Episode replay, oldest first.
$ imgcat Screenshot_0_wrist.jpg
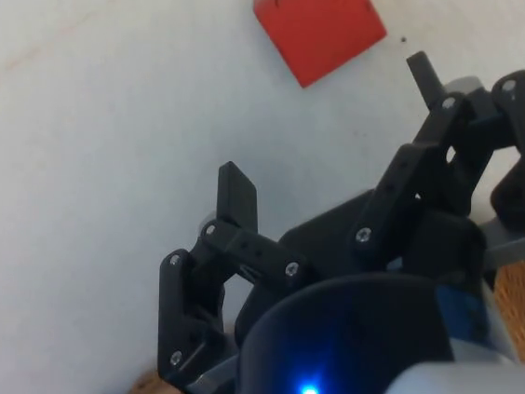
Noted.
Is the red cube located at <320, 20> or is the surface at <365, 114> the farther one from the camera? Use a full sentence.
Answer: Out of the red cube located at <320, 20> and the surface at <365, 114>, the one further from the camera is the surface at <365, 114>.
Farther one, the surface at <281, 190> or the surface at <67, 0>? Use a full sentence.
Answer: Ranking the surface at <281, 190> and the surface at <67, 0> by depth, the farther comes out as the surface at <281, 190>.
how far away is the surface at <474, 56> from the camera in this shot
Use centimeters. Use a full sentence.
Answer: The surface at <474, 56> is at a depth of 33.4 centimetres.
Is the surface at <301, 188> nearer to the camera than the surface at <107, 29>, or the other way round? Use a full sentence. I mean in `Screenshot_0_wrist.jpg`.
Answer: For the surface at <107, 29> versus the surface at <301, 188>, closer to the camera is the surface at <107, 29>.
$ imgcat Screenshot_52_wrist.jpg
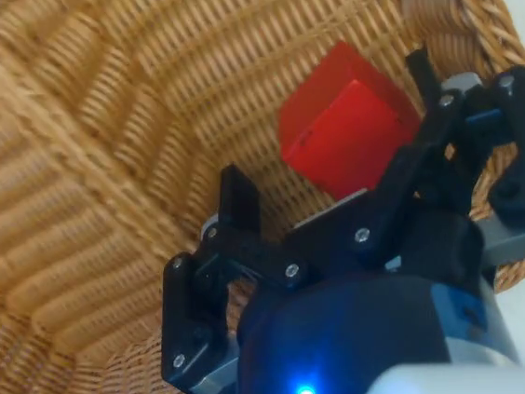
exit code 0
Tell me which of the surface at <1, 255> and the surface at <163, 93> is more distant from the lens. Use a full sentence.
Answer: Between the surface at <1, 255> and the surface at <163, 93>, the one lying at greater depth is the surface at <1, 255>.
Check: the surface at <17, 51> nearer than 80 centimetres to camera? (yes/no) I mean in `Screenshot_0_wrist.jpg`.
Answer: Yes
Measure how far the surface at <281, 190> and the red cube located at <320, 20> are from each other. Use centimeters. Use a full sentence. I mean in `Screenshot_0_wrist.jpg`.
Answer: The Euclidean distance from the surface at <281, 190> to the red cube located at <320, 20> measures 14.4 centimetres.
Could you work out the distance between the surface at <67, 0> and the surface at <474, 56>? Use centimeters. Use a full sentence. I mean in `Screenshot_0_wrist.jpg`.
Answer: Measured in 3D, the distance from the surface at <67, 0> to the surface at <474, 56> is 23.5 centimetres.
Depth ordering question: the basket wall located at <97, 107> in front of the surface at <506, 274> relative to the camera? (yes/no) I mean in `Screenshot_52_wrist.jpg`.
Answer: Yes
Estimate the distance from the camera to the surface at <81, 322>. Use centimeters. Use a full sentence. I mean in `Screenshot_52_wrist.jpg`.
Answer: Looking through the camera, the surface at <81, 322> is about 42.1 centimetres away.
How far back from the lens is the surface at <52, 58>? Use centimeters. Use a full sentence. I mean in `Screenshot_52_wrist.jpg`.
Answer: The depth at the surface at <52, 58> is 25.6 centimetres.
